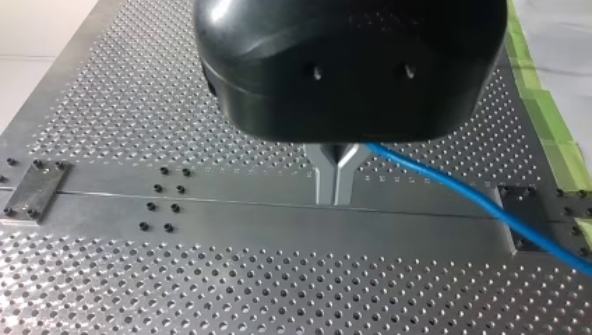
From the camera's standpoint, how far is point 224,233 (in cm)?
51.5

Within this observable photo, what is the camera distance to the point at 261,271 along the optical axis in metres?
0.484

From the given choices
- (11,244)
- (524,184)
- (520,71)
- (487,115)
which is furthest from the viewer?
(520,71)

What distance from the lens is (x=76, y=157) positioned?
0.591 m

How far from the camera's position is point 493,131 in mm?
635

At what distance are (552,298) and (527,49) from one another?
19.56 inches

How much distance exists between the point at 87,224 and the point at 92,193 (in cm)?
4.9

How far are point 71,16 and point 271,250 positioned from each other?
0.756m

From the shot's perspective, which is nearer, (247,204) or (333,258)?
(333,258)

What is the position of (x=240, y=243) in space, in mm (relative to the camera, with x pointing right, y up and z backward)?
(-72, -75, -507)

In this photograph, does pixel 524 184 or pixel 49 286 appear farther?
pixel 524 184

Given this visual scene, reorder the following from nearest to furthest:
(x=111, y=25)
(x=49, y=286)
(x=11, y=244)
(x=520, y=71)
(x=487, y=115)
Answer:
(x=49, y=286)
(x=11, y=244)
(x=487, y=115)
(x=520, y=71)
(x=111, y=25)

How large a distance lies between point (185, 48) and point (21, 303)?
49.0 cm

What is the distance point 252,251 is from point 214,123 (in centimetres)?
23.2

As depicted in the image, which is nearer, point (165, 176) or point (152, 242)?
point (152, 242)

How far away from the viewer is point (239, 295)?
46.6 cm

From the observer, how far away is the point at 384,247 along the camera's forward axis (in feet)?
1.661

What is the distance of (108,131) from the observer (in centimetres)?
62.5

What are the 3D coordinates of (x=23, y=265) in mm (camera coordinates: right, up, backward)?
(-317, -97, -485)

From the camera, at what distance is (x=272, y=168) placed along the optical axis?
58.4cm

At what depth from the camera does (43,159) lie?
1.925ft

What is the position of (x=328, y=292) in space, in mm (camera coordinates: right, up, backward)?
(31, -124, -469)

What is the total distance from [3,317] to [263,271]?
27.6 centimetres
